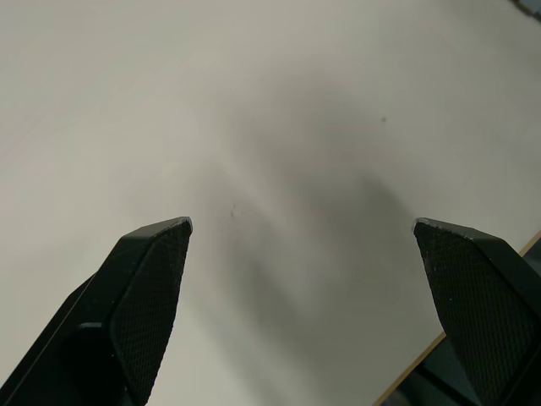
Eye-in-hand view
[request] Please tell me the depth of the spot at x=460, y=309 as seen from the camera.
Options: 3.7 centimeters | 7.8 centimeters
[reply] 7.8 centimeters
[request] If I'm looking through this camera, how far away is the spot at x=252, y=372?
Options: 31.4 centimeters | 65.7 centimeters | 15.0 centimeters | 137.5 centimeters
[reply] 15.0 centimeters
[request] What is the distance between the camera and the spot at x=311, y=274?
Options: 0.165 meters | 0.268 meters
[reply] 0.165 meters
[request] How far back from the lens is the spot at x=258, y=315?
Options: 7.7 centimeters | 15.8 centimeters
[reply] 15.8 centimeters
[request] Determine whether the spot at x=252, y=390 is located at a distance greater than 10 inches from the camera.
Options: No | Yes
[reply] No
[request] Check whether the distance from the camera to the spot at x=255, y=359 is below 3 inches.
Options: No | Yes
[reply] No
